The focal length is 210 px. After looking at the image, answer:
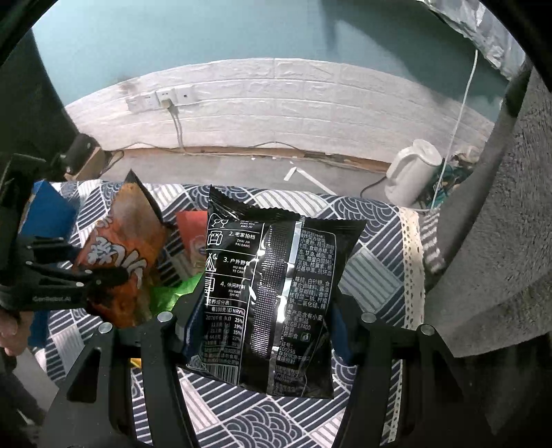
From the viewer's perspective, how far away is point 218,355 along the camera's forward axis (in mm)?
85

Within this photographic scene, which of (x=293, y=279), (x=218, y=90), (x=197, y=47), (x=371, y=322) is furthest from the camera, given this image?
(x=218, y=90)

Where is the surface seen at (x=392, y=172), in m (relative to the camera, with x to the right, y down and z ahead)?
(0.420, -0.170, 0.612)

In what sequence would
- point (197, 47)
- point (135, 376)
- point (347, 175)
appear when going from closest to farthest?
point (135, 376) < point (197, 47) < point (347, 175)

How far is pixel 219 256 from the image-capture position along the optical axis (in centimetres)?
9.8

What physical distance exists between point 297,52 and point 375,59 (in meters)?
0.230

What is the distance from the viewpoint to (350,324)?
0.075 m

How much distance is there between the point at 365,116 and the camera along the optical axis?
0.611 metres

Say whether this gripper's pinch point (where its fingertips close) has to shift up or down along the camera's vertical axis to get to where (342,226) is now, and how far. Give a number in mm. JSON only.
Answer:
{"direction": "up", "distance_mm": 35}

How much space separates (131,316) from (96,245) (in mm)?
77

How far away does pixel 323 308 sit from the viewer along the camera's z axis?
0.091 metres

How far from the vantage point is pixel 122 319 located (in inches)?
6.08

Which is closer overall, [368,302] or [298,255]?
[298,255]

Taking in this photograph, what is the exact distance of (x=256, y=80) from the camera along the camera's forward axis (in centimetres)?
57.0

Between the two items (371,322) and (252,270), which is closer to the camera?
(371,322)

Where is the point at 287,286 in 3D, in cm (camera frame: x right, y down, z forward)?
(0.9, 2.8, 9.3)

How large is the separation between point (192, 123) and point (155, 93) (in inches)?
8.10

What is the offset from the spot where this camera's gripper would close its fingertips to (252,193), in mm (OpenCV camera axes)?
(-22, -78, 166)

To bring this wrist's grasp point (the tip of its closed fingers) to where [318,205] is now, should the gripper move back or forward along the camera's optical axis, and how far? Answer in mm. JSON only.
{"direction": "forward", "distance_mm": 155}

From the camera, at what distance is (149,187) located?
1.008 feet

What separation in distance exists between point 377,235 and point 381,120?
0.562 meters

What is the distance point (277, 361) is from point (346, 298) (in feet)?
0.145

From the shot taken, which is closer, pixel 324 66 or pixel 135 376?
pixel 135 376

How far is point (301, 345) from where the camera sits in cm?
8.6

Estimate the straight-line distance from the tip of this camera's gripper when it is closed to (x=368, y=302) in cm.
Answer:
16.8

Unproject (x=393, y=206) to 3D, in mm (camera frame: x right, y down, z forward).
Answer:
(185, -24, 272)

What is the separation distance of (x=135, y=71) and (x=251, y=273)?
87.0 cm
